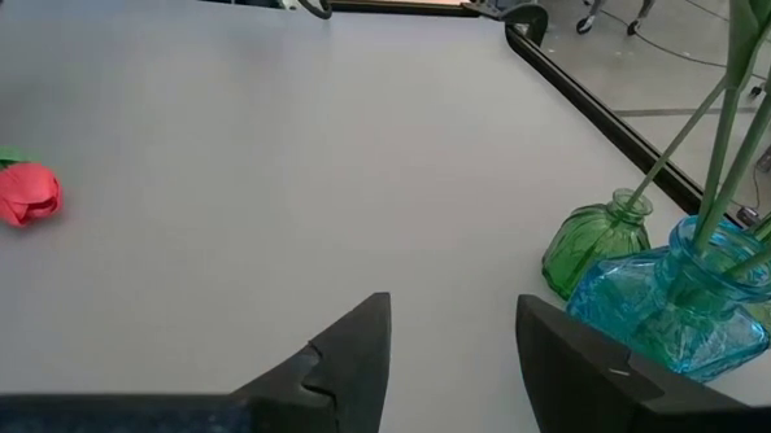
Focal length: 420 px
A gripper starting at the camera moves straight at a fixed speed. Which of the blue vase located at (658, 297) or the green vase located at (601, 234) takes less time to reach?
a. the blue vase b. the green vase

a

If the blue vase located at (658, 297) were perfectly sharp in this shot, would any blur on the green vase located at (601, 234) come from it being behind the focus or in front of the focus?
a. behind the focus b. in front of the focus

a

